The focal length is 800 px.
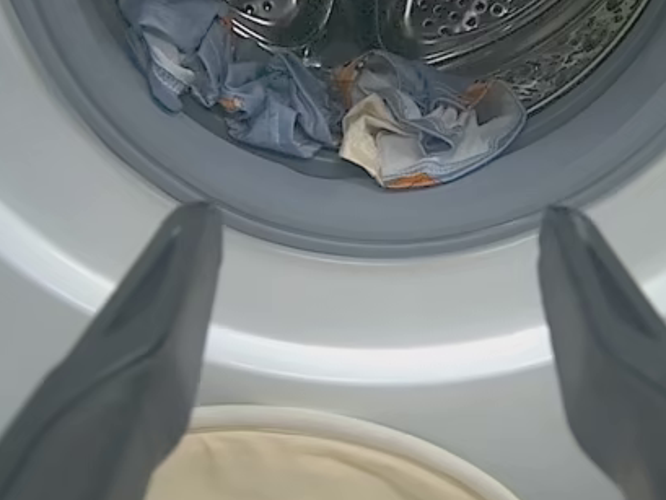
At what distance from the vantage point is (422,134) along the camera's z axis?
0.47m

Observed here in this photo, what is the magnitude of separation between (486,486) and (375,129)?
21.2 centimetres

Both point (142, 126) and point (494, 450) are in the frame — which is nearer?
point (142, 126)

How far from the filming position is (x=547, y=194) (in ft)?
1.30

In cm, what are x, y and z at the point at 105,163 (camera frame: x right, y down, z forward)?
(-11.1, -4.2, 39.8)

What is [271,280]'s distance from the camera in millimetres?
447

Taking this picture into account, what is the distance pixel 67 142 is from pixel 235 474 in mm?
213

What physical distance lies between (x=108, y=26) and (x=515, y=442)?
1.097ft

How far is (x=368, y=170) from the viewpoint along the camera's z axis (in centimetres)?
44.8

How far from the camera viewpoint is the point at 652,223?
41.0 cm

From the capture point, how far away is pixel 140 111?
40.1cm

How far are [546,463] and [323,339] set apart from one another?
167 mm

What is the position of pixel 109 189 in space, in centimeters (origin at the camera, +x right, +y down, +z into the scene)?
(-11.1, -3.0, 40.9)

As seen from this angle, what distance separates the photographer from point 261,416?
0.47m

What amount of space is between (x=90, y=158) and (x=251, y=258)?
0.10 meters

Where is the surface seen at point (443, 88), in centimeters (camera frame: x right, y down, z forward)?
(6.8, -10.0, 49.0)

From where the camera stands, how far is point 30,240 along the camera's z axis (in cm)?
42.4

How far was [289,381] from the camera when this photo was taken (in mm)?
469

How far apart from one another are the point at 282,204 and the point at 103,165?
0.303ft
